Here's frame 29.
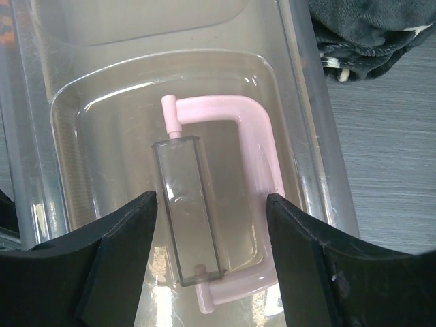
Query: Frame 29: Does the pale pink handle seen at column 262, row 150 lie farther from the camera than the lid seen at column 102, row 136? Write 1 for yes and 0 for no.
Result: 0
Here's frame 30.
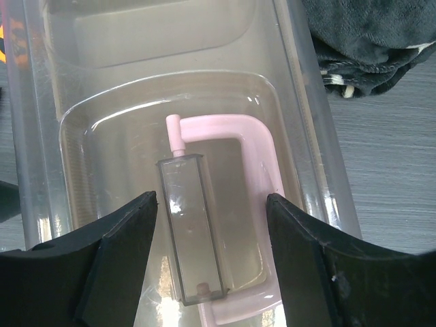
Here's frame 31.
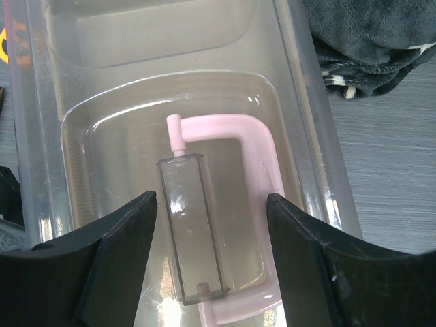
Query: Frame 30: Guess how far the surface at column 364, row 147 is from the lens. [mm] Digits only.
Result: 368
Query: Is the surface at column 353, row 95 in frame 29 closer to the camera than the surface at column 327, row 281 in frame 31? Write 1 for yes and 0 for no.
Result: 0
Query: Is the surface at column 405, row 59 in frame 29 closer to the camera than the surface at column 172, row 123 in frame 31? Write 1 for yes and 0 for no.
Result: 0
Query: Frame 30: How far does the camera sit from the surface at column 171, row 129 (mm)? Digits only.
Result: 142
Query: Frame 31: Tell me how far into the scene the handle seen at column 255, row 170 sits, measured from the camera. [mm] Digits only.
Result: 144
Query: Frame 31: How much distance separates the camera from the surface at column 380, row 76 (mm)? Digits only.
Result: 323
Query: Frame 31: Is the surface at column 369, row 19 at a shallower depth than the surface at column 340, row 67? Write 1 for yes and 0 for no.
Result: 1
